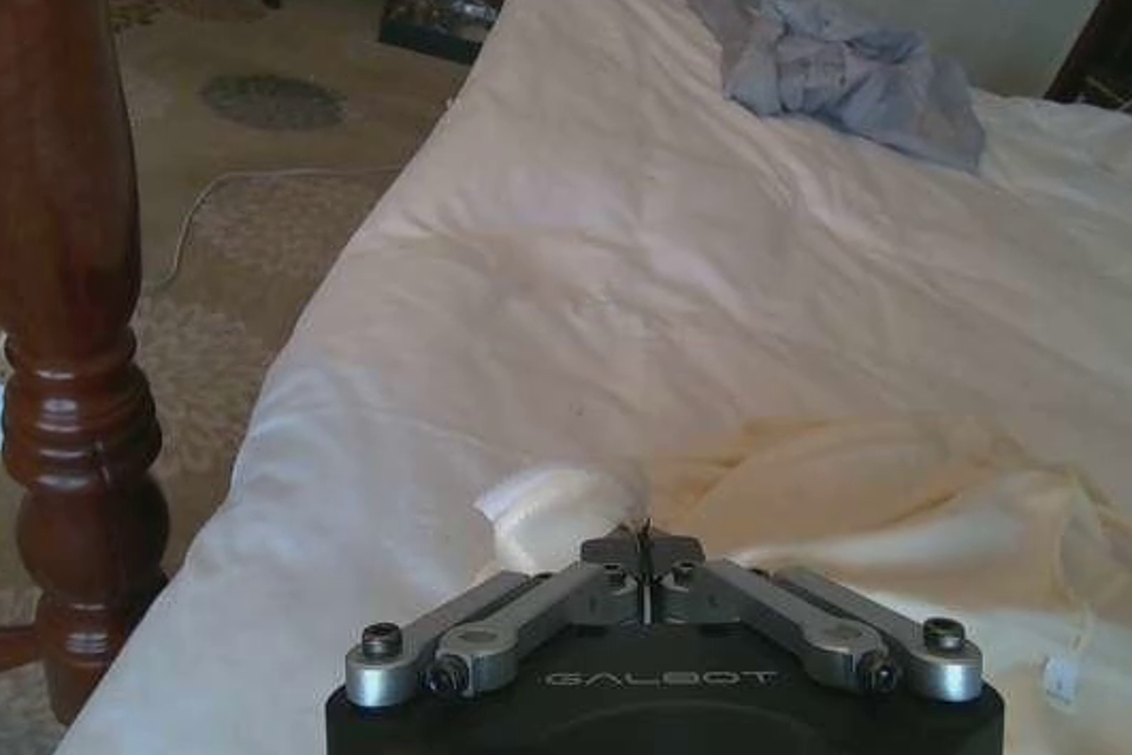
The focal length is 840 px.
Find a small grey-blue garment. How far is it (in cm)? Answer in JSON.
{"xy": [806, 58], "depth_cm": 116.5}
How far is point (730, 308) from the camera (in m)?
0.68
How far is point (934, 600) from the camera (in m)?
0.35
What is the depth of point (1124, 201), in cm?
127.2
